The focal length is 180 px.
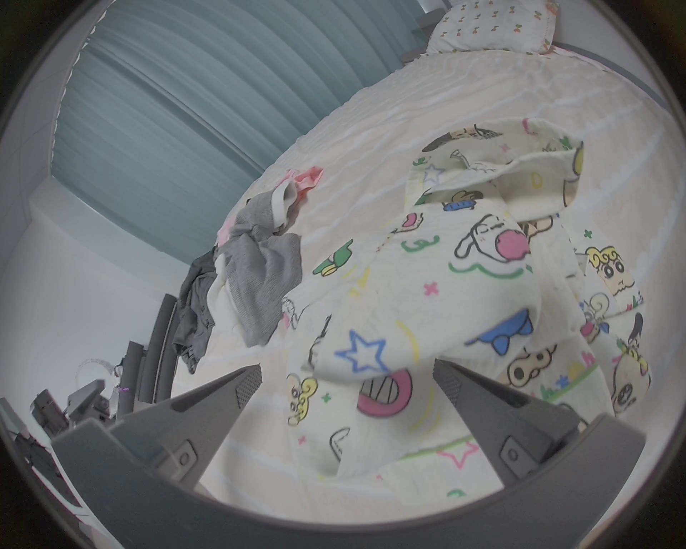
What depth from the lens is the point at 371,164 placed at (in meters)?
0.283

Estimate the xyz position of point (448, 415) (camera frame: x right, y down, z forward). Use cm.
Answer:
(6.1, 8.0, 8.1)

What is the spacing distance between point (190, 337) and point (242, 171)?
1.348 metres

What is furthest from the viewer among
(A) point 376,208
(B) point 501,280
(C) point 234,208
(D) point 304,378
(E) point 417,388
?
(C) point 234,208

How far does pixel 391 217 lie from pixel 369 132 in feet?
0.971

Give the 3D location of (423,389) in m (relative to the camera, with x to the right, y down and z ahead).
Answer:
(0.047, 0.066, 0.090)

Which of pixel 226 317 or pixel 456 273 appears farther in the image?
pixel 226 317

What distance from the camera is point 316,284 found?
0.575ft

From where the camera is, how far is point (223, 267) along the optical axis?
0.297 meters

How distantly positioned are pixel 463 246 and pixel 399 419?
0.102m

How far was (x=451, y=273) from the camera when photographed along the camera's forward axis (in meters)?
0.082

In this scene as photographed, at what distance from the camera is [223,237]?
44.5 centimetres

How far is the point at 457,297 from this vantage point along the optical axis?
0.076 meters

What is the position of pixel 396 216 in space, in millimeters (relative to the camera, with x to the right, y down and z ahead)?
(61, -65, 198)

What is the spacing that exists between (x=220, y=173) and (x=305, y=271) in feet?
5.120

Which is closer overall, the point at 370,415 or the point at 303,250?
the point at 370,415

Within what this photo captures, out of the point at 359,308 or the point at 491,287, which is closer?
the point at 491,287

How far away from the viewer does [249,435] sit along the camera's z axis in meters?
0.190

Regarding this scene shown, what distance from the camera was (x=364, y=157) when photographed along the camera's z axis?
12.30 inches

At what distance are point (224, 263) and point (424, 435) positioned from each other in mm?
361

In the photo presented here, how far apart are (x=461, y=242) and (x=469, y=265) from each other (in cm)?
1.4

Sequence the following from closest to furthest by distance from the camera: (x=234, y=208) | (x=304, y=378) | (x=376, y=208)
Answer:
(x=304, y=378)
(x=376, y=208)
(x=234, y=208)

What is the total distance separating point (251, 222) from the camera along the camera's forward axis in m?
0.338
